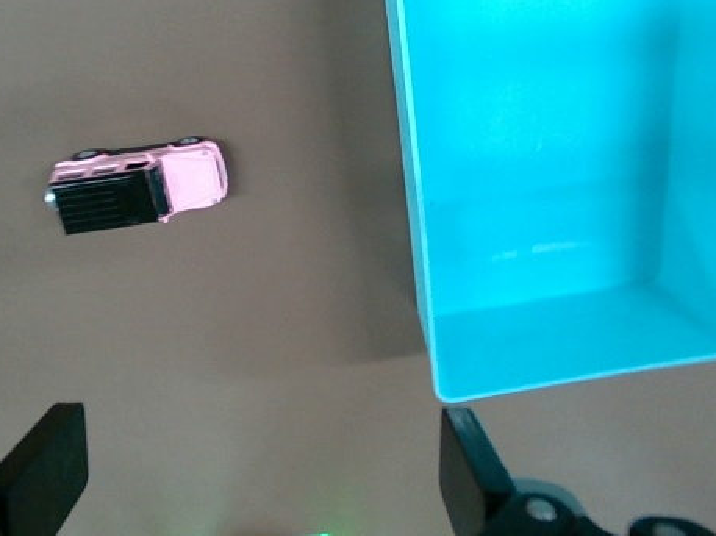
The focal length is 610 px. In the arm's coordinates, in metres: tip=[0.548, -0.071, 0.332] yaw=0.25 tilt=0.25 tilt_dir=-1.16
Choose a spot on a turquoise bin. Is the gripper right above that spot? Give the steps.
Turquoise bin: pixel (594, 74)
Going straight down, the gripper lands at: (273, 128)
Gap right in the image ≈ 0.250 m
Gap up in the image ≈ 0.039 m
Image right, in the arm's axes = (cos(yaw), sin(yaw)) = (cos(0.25), sin(0.25)) = (0.969, 0.247)
Image up, in the arm's axes = (-sin(yaw), cos(yaw)) = (-0.247, 0.969)
Move = gap right × image right + gap up × image up = 0.250 × (0.969, 0.247) + 0.039 × (-0.247, 0.969) = (0.233, 0.100) m
Target = tip + move = (0.548, -0.071) + (0.233, 0.100) = (0.781, 0.029) m
Distance to move = √(0.233² + 0.100²) = 0.254 m
Lined up (within 0.02 m)? 0.254 ≥ 0.02, so no
